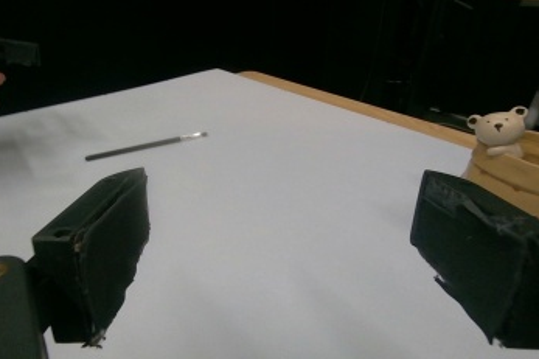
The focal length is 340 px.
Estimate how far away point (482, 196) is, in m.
0.071
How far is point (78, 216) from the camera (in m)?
0.072
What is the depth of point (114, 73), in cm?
115.5
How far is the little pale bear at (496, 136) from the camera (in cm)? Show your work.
Actual size ≈ 3.0 cm
Endpoints: (495, 155), (498, 113)
Size in the image = √((498 - 495)² + (155 - 113)²) = 42 px
Distance = focal length · actual size / size in the image = 340 · 3.0 / 42 = 24.3 cm
